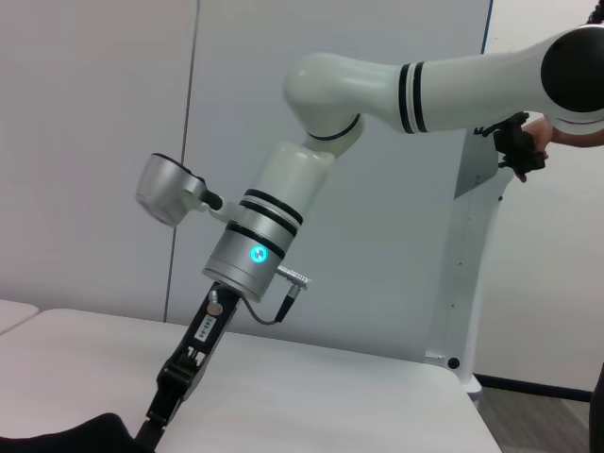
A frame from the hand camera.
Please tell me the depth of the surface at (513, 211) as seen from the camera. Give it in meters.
Approximately 2.540 metres.
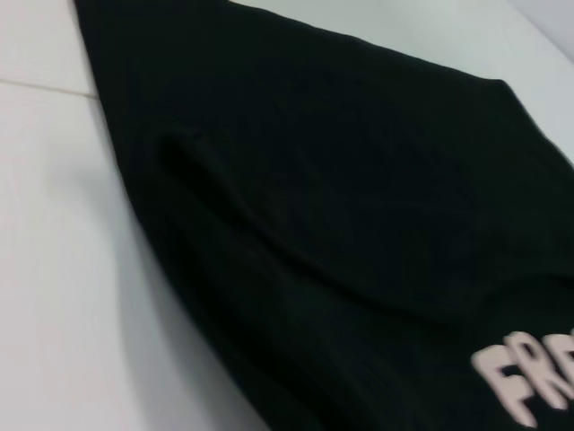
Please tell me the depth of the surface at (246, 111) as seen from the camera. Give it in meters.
Approximately 0.382 metres.
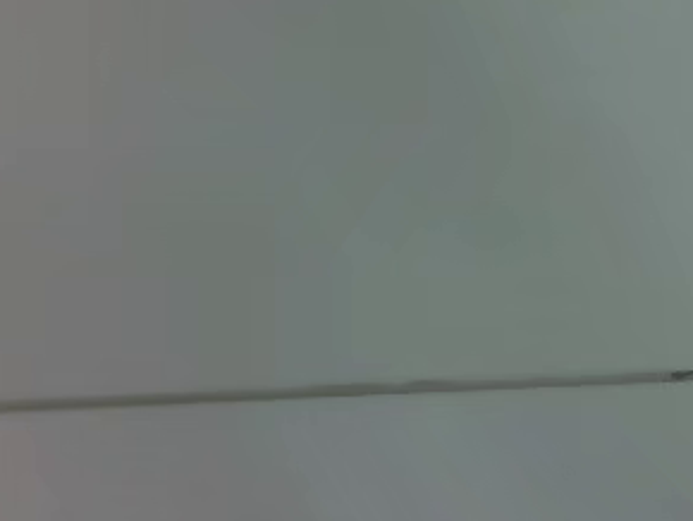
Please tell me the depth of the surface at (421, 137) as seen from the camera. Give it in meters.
Approximately 0.480 metres.
